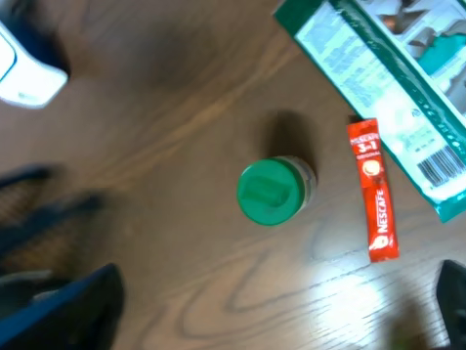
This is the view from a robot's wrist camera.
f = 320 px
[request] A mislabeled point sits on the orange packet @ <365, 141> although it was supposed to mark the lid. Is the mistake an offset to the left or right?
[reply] right
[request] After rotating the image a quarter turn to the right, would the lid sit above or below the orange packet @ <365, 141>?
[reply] above
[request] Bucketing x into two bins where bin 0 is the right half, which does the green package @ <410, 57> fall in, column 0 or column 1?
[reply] column 0
